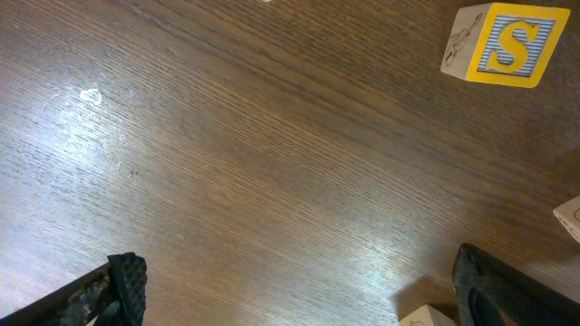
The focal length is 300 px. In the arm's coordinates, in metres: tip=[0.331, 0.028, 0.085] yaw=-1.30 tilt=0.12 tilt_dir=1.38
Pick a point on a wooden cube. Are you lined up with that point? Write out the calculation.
Wooden cube: at (566, 212)
Going straight down, the gripper lands at: (306, 158)
Error right in the picture ≈ 0.155 m
Error up in the picture ≈ -0.024 m
Picture right, in the arm's axes = (cos(yaw), sin(yaw)) = (cos(-1.30), sin(-1.30)) = (0.267, -0.964)
Picture up, in the arm's axes = (-sin(yaw), cos(yaw)) = (0.964, 0.267)
Move = error right · picture right + error up · picture up = 0.155 · (0.267, -0.964) + (-0.024) · (0.964, 0.267) = (0.018, -0.156) m
New position = tip + move = (0.331, 0.028) + (0.018, -0.156) = (0.349, -0.128) m
Distance to move = √(0.018² + (-0.156)²) = 0.157 m
Lined up (within 0.02 m)? 0.157 ≥ 0.02, so no
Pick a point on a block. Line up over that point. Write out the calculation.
Block: at (504, 37)
Going straight down, the gripper lands at: (306, 158)
Error right in the picture ≈ 0.080 m
Error up in the picture ≈ 0.070 m
Picture right, in the arm's axes = (cos(yaw), sin(yaw)) = (cos(-1.30), sin(-1.30)) = (0.267, -0.964)
Picture up, in the arm's axes = (-sin(yaw), cos(yaw)) = (0.964, 0.267)
Move = error right · picture right + error up · picture up = 0.080 · (0.267, -0.964) + 0.070 · (0.964, 0.267) = (0.089, -0.058) m
New position = tip + move = (0.331, 0.028) + (0.089, -0.058) = (0.420, -0.030) m
Distance to move = √(0.089² + (-0.058)²) = 0.106 m
Lined up already (within 0.02 m)? 0.106 ≥ 0.02, so no
